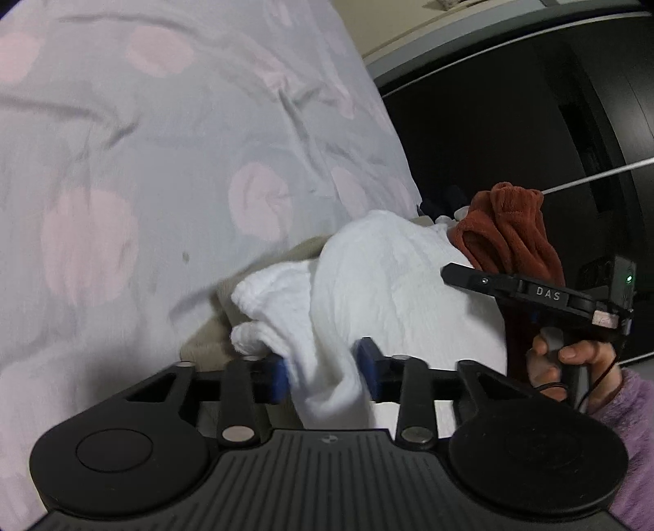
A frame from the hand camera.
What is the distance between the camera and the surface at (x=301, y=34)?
roughly 368 millimeters
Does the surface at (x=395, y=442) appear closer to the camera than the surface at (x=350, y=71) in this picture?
yes
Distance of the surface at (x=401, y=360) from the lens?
roughly 106 millimeters
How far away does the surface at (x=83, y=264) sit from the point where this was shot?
roughly 133 millimeters
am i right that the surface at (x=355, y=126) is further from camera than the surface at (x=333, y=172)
yes
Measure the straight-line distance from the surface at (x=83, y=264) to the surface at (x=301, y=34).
roughly 450 millimeters
